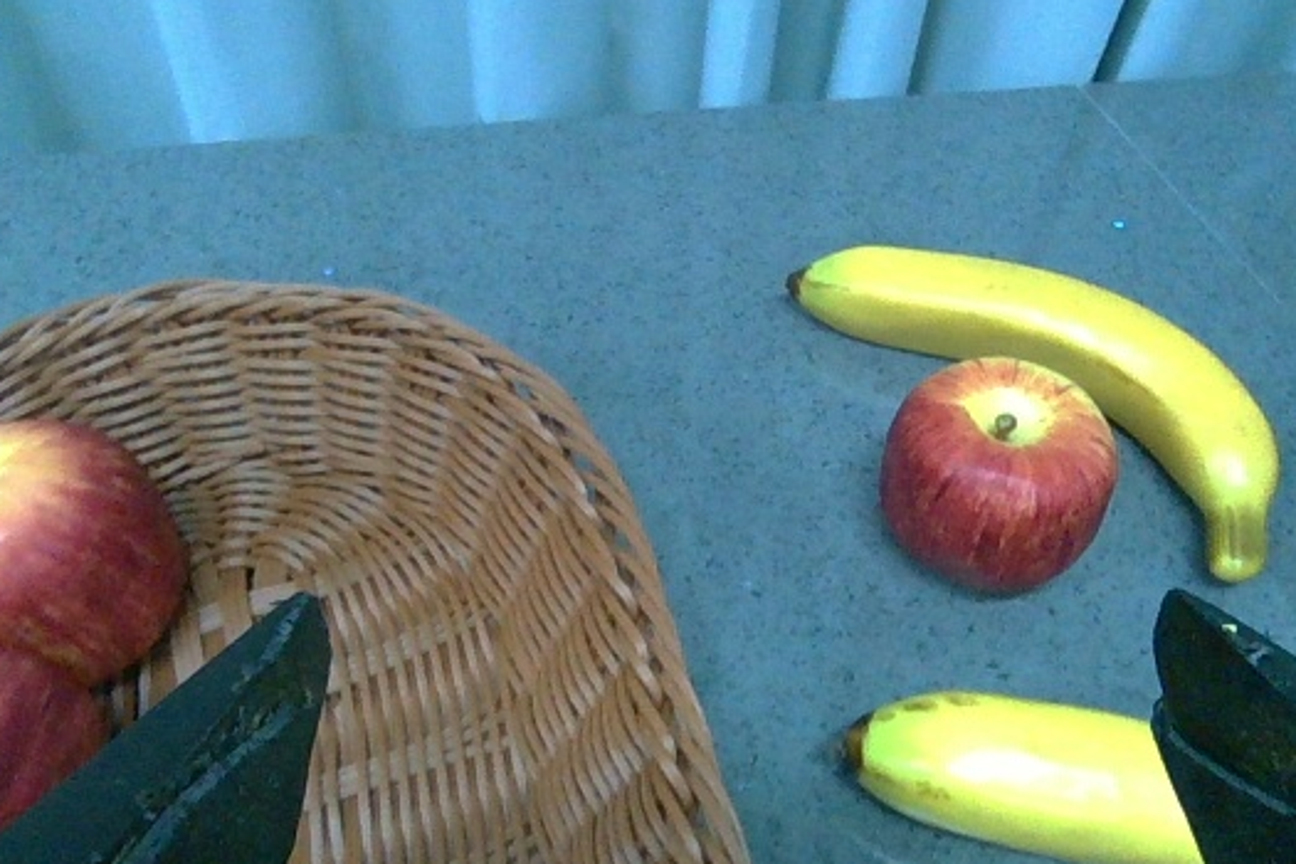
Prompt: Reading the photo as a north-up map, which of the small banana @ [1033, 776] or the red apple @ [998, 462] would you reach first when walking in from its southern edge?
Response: the small banana

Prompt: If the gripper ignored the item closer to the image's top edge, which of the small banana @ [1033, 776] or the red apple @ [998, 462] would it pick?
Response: the small banana

